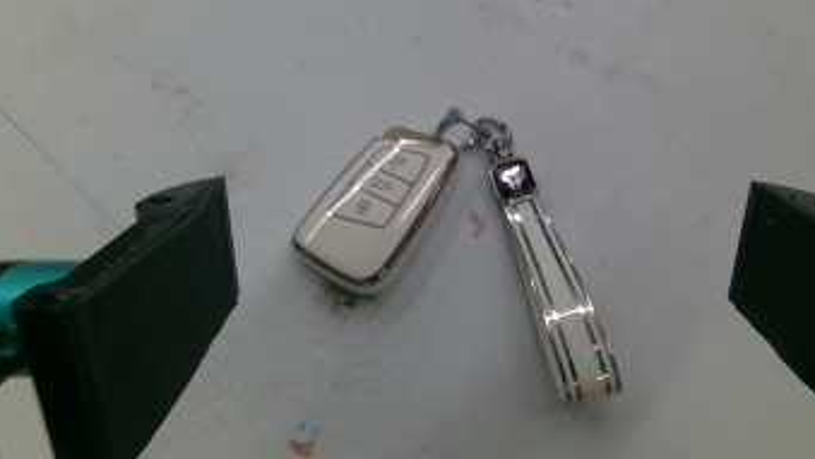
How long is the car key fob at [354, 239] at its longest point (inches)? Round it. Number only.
3
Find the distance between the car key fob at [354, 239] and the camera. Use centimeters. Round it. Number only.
19
